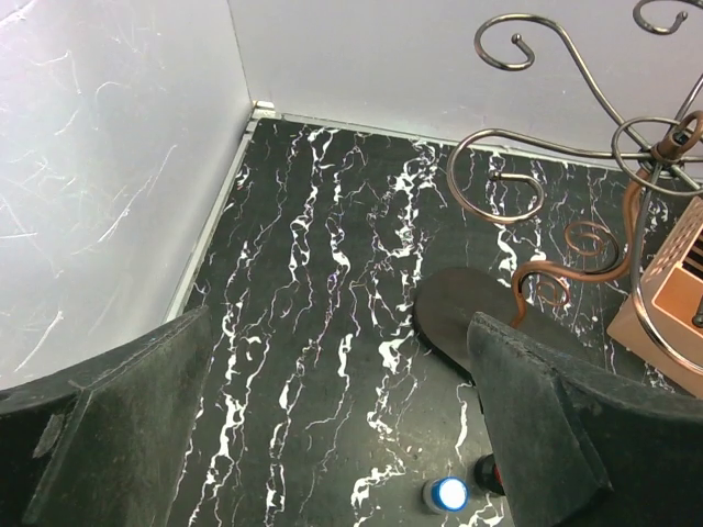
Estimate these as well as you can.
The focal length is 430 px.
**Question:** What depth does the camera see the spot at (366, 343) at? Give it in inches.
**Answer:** It's roughly 20.1 in from the lens.

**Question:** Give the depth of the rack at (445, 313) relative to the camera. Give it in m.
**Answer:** Maybe 0.512 m.

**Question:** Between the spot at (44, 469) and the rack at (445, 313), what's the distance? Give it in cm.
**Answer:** Around 47.7 cm, point to point.

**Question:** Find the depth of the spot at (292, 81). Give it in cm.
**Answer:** I'd say 66.4 cm.

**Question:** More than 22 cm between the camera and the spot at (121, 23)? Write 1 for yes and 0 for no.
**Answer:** 1

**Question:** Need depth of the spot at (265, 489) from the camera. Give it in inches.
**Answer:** It's about 17.2 in away.

